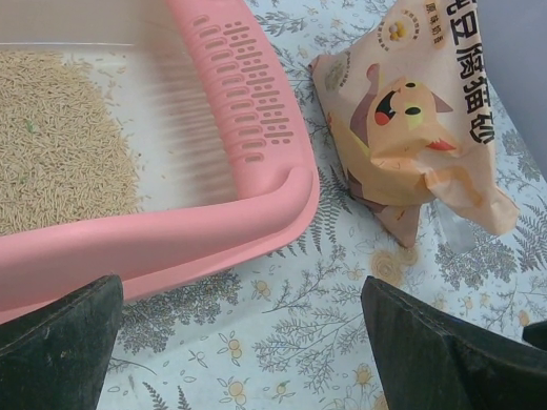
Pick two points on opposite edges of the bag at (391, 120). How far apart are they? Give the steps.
True size ≈ 14.9 cm
Edges: (332, 132), (490, 101)
Size in the image = √((490 - 332)² + (132 - 101)²) = 161 px
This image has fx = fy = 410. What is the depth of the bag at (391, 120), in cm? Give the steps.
Distance from the camera = focal length × true size / size in the image = 410 × 14.9 / 161 = 37.9 cm
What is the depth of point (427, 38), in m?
0.379
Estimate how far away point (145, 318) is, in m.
0.341
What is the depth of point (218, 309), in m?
0.366
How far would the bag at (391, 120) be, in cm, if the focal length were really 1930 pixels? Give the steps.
Distance from the camera = focal length × true size / size in the image = 1930 × 14.9 / 161 = 178.6 cm
